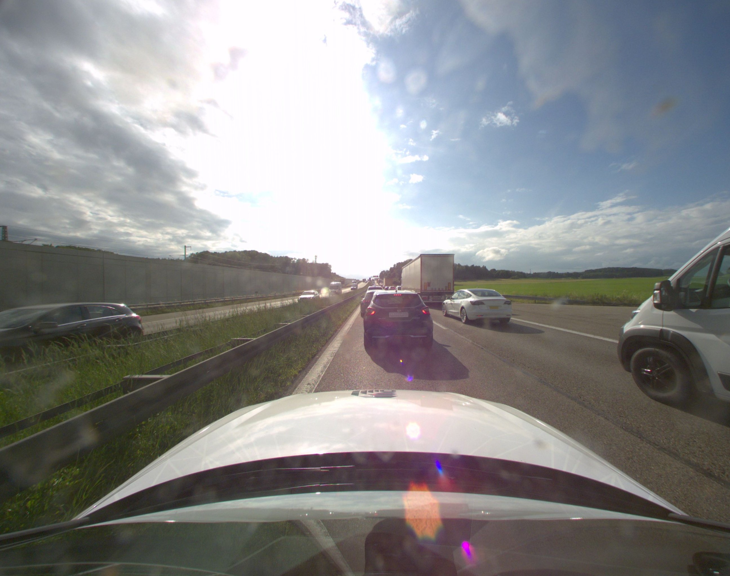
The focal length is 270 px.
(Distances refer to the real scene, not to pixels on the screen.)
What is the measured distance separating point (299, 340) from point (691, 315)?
608 cm

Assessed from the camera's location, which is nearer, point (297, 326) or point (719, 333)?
point (719, 333)

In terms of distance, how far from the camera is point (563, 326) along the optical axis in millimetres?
10091

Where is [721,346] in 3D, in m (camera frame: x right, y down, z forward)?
(3.71, 0.63, 2.89)

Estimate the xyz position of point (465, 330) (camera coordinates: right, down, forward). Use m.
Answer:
(3.31, 1.51, 9.49)

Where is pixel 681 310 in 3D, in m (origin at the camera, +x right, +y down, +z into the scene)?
(3.72, 0.28, 3.27)

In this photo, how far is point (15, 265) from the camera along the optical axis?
18983 mm

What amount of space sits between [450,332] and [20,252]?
2941cm

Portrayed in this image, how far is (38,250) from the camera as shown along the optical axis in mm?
20303

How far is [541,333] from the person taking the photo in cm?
849

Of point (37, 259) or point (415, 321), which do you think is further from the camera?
point (37, 259)

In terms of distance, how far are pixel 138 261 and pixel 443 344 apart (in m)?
34.4

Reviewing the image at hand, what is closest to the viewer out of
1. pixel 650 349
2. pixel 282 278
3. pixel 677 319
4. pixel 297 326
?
pixel 677 319

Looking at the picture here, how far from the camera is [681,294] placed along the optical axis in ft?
11.1

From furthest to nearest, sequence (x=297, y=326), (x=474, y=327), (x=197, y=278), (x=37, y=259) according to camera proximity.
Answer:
(x=197, y=278)
(x=37, y=259)
(x=474, y=327)
(x=297, y=326)

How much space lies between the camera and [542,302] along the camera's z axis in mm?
23680

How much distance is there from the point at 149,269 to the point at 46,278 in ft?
31.6

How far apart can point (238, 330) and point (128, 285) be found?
31666mm

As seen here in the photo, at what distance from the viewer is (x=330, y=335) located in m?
8.66

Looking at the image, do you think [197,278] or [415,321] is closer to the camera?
[415,321]

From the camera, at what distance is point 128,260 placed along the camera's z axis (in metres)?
27.8

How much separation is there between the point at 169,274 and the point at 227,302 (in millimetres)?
7322

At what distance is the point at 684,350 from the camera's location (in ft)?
10.5
